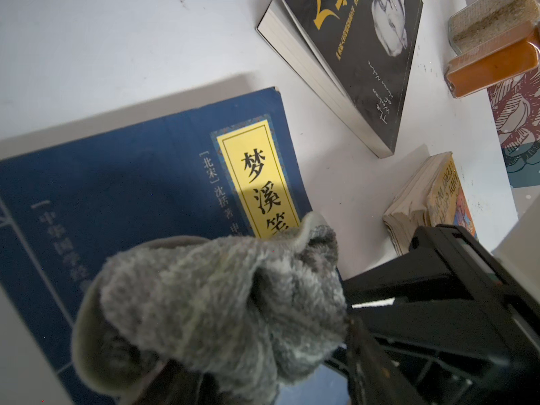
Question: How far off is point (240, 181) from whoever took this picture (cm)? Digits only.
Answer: 11.6

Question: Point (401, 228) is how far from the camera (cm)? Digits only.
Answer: 19.1

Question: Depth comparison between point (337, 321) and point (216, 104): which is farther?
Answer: point (216, 104)

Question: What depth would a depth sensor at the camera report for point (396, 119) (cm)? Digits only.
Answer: 20.5

